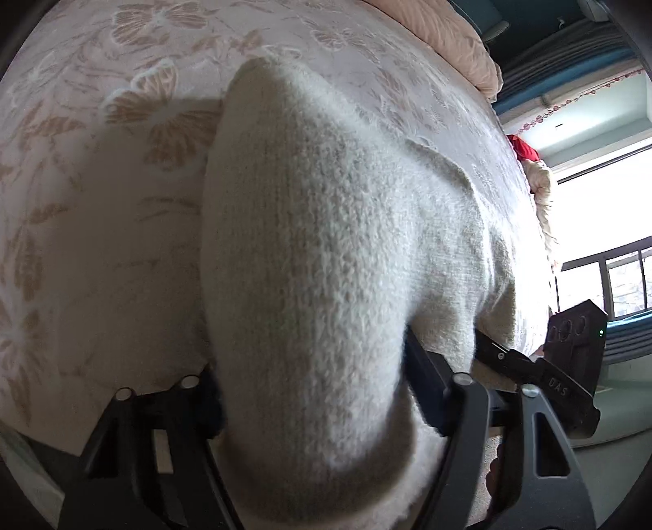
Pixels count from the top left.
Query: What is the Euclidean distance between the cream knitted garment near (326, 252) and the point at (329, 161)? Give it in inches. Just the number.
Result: 1.3
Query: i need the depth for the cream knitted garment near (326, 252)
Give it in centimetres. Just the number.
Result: 7.3
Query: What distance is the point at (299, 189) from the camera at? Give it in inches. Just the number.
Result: 3.0
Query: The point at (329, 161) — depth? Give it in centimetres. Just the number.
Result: 8.2
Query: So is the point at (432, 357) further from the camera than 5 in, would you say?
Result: nope
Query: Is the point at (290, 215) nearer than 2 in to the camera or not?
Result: nope
